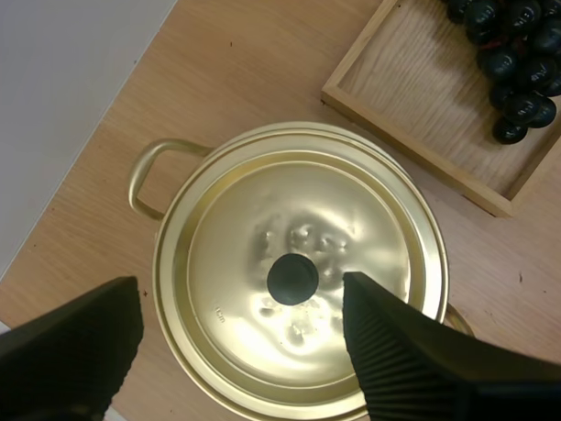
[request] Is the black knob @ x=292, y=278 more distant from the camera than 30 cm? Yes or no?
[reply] no
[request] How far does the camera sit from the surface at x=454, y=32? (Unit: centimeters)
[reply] 25.9
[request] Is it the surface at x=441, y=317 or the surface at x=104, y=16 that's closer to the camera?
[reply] surface at x=441, y=317
